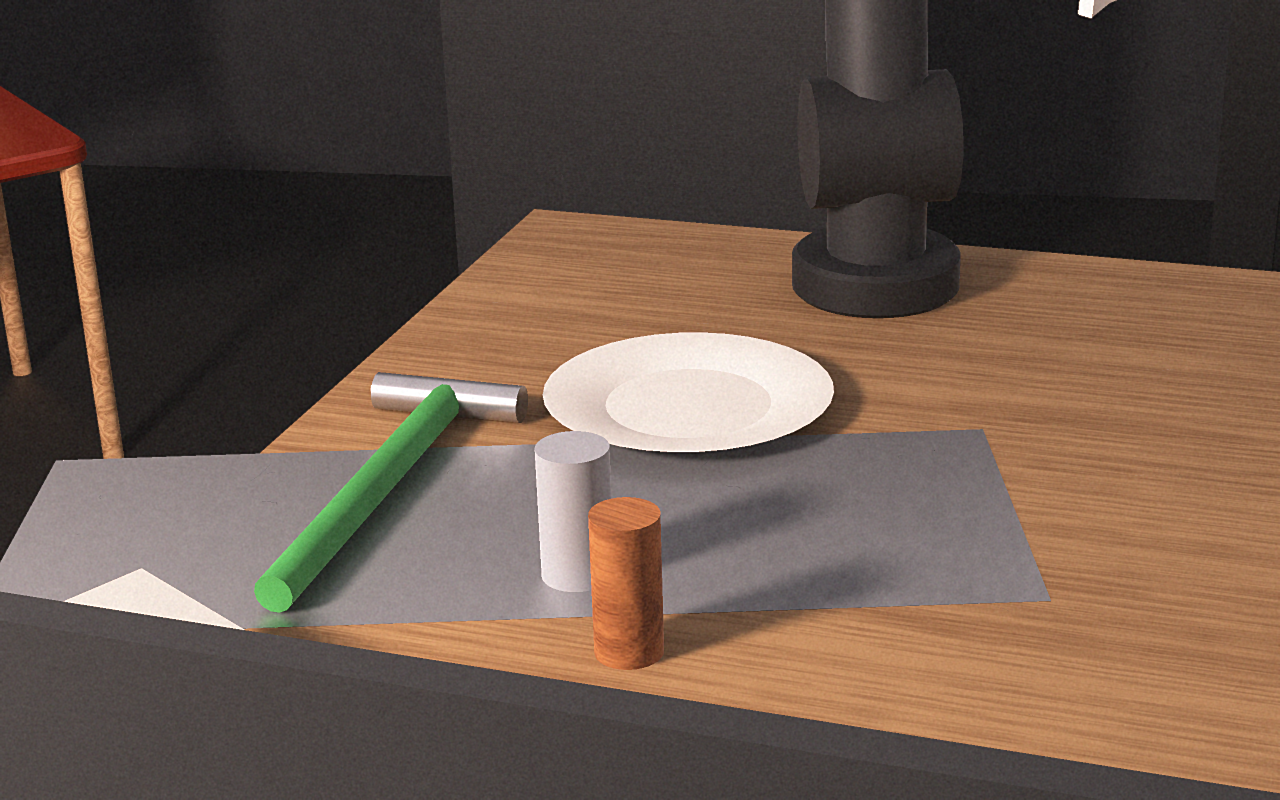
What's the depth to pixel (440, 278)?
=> 3.49 m.
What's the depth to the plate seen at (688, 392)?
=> 1.49 m.
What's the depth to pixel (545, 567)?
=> 1.24 m.
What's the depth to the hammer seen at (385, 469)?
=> 1.35 m.
